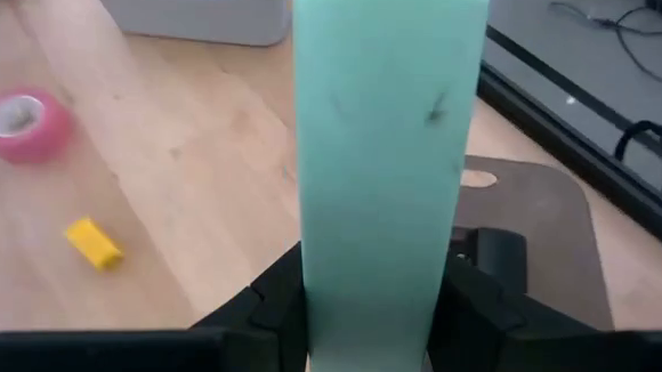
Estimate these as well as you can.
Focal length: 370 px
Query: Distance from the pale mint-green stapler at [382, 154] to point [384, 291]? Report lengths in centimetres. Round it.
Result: Around 3cm.
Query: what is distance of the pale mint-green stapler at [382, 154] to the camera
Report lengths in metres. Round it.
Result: Around 0.05m.
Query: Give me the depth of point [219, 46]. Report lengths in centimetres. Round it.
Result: Around 37cm.
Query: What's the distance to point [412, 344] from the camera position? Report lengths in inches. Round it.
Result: Around 3in.
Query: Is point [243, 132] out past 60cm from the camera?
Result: No.
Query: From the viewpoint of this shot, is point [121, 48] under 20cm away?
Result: No.
